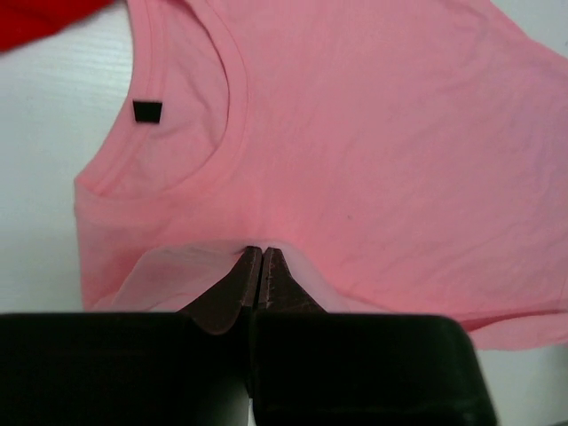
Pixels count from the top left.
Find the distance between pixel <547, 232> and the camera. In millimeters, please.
Around 440 millimeters.
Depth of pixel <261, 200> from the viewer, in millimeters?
Looks like 293 millimeters.
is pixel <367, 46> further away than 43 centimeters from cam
No
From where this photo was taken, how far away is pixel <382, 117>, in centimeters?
32.5 centimeters or so.
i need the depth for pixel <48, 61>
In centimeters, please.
Depth: 22.5 centimeters.
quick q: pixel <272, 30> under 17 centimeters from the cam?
No
